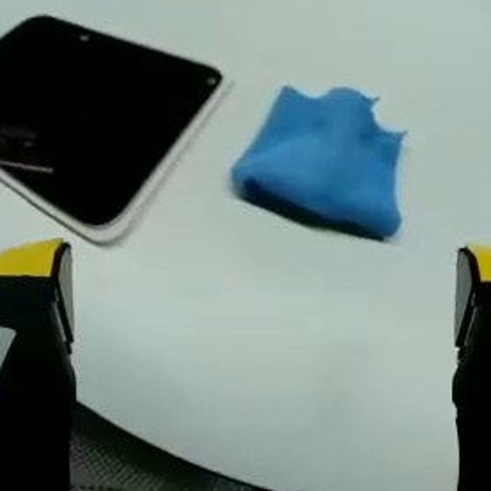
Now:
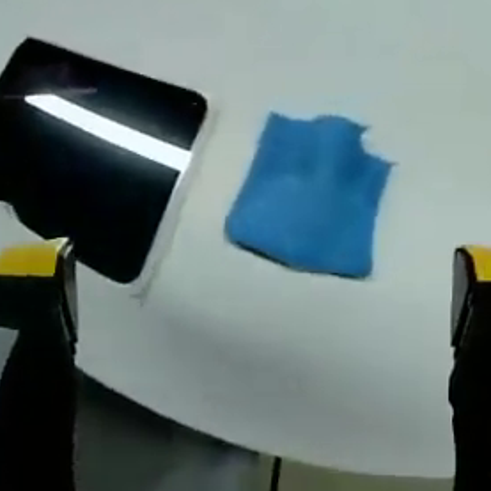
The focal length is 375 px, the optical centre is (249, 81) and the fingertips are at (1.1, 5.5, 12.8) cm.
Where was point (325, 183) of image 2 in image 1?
[341, 138]
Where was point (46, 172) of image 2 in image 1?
[35, 114]
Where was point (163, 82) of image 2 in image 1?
[180, 58]
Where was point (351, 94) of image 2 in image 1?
[357, 84]
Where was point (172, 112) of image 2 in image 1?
[185, 81]
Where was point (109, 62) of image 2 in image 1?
[124, 40]
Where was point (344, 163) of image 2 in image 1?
[359, 125]
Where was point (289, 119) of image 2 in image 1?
[301, 94]
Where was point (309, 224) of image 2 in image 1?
[326, 172]
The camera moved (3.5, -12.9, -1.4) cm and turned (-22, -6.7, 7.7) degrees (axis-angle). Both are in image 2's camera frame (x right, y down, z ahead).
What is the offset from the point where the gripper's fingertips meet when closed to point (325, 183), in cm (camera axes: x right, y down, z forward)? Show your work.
Match in image 1: (341, 138)
Lens distortion: small
Corrected for the turn = (341, 138) rotated by (22, 6.7, -7.7) degrees = (389, -25)
Disparity in y = -25 - 183 = -208 px
Pixels from centre = -25 - 81 = -106 px
Depth = (focal length * move down - pixels from centre * move ahead) / disparity = (375 * (-12.9) - (-106) * (-1.4)) / (-208) = (-4837.5 - 148.4) / (-208) = -4985.9 / (-208) = 24.0 cm
Right of the camera ≈ 5.0 cm
Down from the camera ≈ 6.8 cm
Offset = (right, down, depth) - fingertips = (5.0, 6.8, 24.0) - (1.1, 5.5, 12.8) = (3.9, 1.3, 11.2) cm
Between the fingers? no
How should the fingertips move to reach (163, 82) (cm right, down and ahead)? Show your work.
Match in image 1: (180, 58)
Lens distortion: small
Corrected for the turn = (180, 58) rotated by (22, 6.7, -7.7) degrees = (207, -88)
Disparity in y = -88 - 82 = -170 px
Pixels from centre = -88 - 81 = -169 px
Depth = (focal length * move down - pixels from centre * move ahead) / disparity = (375 * (-12.9) - (-169) * (-1.4)) / (-170) = (-4837.5 - 236.6) / (-170) = -5074.1 / (-170) = 29.8 cm
Right of the camera ≈ -7.0 cm
Down from the camera ≈ 0.0 cm
Offset = (right, down, depth) - fingertips = (-7.0, 0.0, 29.8) - (1.1, 5.5, 12.8) = (-8.1, -5.5, 17.0) cm
Between the fingers? no
